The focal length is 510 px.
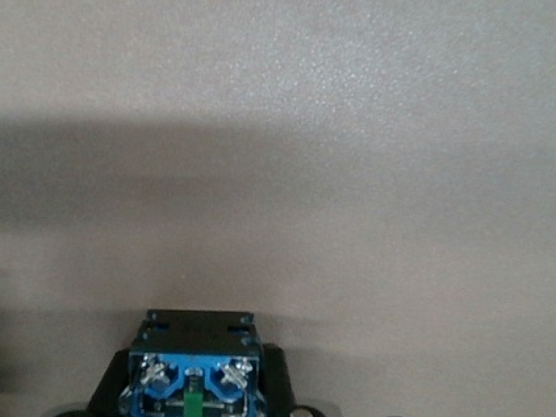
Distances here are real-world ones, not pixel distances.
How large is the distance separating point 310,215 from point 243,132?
0.103 feet

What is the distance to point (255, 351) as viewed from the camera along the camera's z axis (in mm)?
134

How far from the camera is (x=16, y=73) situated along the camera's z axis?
0.437ft

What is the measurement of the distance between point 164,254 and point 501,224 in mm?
102

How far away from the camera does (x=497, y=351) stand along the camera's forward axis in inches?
6.63

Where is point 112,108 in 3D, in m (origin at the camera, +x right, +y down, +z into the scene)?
(-0.047, -0.028, 0.138)

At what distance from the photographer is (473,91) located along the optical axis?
0.152 metres

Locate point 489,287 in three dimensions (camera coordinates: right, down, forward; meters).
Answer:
(0.065, 0.024, 0.164)

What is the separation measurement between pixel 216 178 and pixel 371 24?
2.43 inches

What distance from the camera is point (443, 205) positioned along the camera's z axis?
6.18 inches

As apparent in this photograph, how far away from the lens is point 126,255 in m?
0.147

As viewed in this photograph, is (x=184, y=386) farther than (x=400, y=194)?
No

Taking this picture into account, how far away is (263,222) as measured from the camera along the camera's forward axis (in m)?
0.150

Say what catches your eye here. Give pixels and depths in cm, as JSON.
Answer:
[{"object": "button", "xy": [191, 416], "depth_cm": 12.9}]

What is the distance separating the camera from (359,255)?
156 mm

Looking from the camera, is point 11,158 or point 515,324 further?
point 515,324

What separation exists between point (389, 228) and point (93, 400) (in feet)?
0.313
